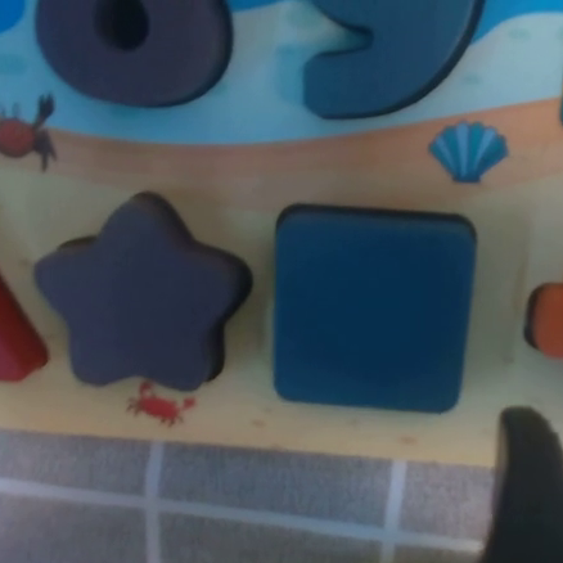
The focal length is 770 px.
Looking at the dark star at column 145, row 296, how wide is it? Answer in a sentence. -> My estimate is 33 millimeters.
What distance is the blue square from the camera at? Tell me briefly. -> 130 millimeters, roughly.
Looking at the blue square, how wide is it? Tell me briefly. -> Something like 33 millimeters.
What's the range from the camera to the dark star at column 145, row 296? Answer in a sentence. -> It's about 134 millimeters away.
